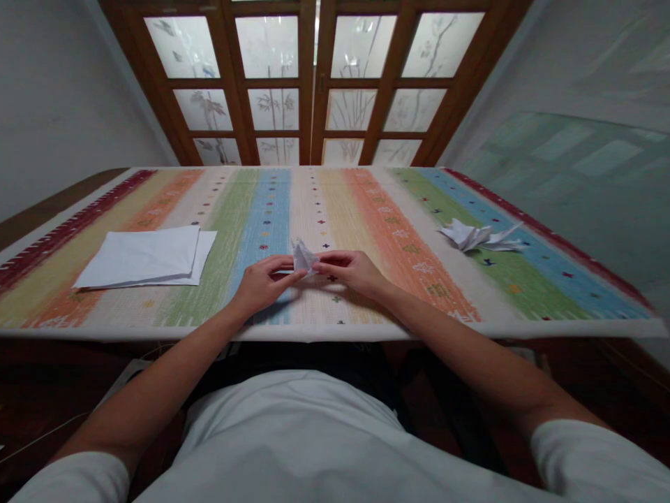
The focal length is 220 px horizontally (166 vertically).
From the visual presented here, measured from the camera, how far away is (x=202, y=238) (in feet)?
1.569

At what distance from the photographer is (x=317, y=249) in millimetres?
503

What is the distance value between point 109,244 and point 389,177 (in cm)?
93.4

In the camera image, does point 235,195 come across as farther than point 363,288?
Yes

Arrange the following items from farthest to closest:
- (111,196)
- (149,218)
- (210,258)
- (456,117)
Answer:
1. (456,117)
2. (111,196)
3. (149,218)
4. (210,258)

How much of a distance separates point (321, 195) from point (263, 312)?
0.529 metres

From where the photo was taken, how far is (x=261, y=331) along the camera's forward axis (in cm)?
33.9

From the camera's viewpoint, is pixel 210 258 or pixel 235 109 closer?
pixel 210 258

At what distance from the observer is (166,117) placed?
1.624 metres

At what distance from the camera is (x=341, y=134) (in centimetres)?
203.9

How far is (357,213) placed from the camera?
25.45 inches

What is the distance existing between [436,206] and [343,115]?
1798mm

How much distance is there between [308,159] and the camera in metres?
2.243

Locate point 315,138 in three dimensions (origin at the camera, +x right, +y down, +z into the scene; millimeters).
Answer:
(-191, -1402, 2053)

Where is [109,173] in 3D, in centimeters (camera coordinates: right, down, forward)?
(-92.1, -42.9, 74.5)

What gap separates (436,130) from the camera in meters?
2.119

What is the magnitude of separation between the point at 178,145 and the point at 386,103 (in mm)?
1870

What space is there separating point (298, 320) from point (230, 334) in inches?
4.38

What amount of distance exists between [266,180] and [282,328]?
693 mm

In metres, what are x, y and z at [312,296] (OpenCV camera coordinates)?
(-0.043, 0.112, 0.404)

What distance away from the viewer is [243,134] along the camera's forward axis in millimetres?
1892

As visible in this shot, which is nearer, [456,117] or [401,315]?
[401,315]

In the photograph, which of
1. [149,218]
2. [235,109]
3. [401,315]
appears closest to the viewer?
[401,315]
